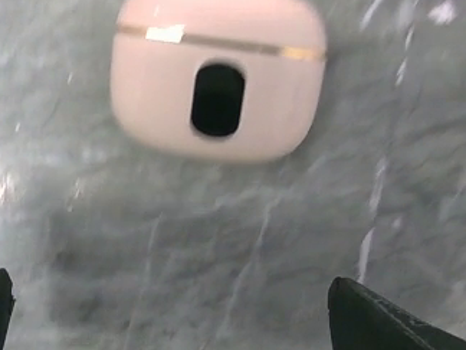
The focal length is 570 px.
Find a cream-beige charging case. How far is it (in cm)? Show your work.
Pixel: (219, 58)
Opposite edges: (112, 51), (321, 84)
Span in pixels = √((321 − 112)² + (84 − 51)²) = 212 px
True span ≈ 5.2 cm
Distance = focal length × true span / span in pixels = 570 × 5.2 / 212 = 14.0 cm
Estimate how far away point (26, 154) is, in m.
0.162
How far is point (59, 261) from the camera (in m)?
0.172
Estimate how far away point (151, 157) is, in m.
0.164
